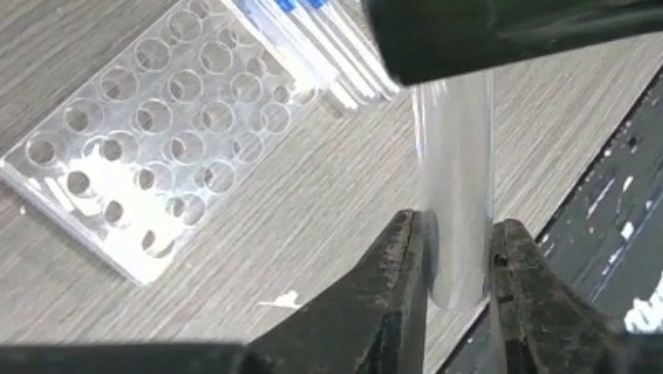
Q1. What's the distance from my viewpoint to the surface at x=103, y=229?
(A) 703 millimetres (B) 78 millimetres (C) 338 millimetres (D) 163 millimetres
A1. C

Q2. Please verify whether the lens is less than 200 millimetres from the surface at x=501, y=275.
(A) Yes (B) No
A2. A

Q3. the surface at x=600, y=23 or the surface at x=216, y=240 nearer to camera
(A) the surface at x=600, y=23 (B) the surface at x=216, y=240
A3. A

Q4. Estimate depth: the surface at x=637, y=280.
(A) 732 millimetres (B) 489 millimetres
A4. B

